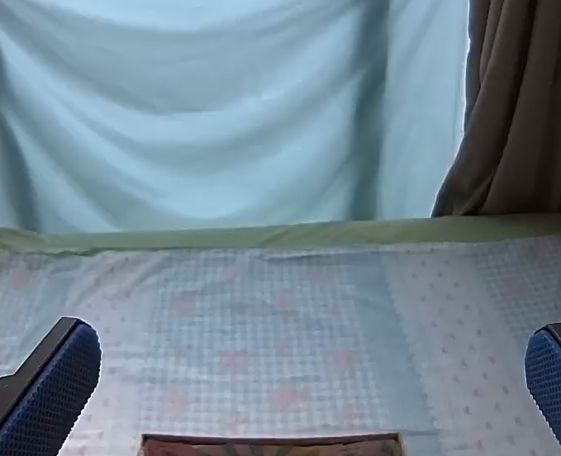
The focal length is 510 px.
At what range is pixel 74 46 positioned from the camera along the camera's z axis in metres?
1.032

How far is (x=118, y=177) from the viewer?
121.7cm

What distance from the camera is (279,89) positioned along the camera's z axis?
1.116 m

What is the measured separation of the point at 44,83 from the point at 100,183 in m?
0.288

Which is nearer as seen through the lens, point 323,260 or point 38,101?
point 323,260

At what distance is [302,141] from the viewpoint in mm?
1189

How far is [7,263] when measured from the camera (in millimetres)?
956

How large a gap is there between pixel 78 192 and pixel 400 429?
3.167 ft

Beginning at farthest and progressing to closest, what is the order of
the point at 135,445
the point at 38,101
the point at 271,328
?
the point at 38,101
the point at 271,328
the point at 135,445

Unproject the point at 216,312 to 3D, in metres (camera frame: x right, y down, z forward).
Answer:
(-0.111, 0.146, 0.870)

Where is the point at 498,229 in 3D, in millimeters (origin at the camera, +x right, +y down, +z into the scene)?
(464, 8, 1024)

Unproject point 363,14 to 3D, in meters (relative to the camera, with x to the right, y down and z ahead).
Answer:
(0.177, -0.461, 1.029)

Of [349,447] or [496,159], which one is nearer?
[349,447]

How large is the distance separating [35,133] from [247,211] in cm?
57.5

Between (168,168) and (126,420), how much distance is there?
67.1 centimetres

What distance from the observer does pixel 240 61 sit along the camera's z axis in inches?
42.30

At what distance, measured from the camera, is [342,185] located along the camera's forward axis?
1261 millimetres

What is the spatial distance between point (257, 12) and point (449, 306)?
0.708 m

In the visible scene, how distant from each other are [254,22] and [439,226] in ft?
1.925

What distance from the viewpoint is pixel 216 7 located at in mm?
1005

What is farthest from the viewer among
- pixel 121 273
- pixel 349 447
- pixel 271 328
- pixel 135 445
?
pixel 121 273

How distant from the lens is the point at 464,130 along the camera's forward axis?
3.312ft

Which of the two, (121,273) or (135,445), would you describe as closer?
(135,445)
